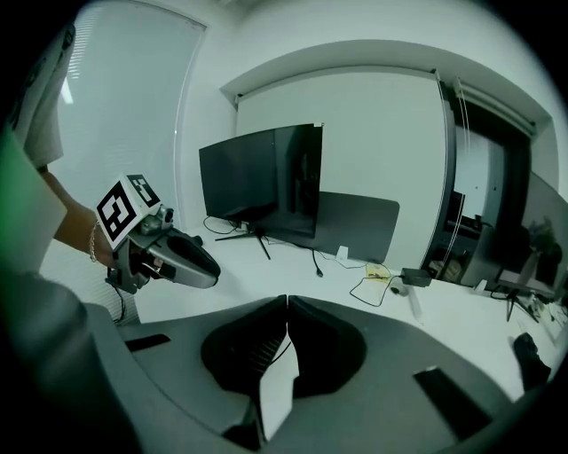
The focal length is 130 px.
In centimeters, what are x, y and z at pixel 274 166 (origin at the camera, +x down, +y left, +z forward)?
(-21.8, 3.9, 44.0)

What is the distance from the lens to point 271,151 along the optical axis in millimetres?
426

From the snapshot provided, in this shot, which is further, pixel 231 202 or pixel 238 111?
pixel 238 111

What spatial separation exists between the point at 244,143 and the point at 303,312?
573 mm

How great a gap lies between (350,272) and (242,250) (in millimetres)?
440

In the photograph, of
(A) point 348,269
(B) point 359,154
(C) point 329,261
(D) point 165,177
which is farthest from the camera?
(D) point 165,177

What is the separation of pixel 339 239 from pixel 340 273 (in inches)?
5.29

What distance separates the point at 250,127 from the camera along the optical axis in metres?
0.835

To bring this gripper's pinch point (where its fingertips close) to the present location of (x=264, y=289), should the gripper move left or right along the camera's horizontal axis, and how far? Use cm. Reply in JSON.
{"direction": "left", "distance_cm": 5.3}

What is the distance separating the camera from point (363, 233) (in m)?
0.451

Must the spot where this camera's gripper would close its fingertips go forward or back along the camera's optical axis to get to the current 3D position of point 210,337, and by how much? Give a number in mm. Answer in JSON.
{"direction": "back", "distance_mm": 66}

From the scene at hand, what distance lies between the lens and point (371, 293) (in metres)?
0.335

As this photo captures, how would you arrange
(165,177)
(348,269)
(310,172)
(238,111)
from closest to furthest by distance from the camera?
(310,172) → (348,269) → (165,177) → (238,111)

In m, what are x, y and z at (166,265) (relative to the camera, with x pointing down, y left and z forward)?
(0.046, 0.149, 0.132)

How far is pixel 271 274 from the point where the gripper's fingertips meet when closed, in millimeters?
339

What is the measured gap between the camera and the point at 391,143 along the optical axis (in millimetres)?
478

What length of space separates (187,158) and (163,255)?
94.4cm

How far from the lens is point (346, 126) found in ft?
1.821

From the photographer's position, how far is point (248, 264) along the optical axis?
1.552ft

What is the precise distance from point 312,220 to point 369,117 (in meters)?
0.618

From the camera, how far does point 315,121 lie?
621 mm

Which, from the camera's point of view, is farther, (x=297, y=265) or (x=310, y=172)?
(x=297, y=265)

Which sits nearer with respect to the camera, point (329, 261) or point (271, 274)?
point (271, 274)

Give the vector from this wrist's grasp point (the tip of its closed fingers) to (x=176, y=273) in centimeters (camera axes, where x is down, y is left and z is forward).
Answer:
(0.5, 13.4, 3.4)

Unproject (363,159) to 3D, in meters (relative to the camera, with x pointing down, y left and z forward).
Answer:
(-0.344, -0.382, 0.566)

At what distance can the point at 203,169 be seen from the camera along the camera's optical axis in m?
0.628

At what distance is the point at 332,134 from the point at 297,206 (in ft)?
1.607
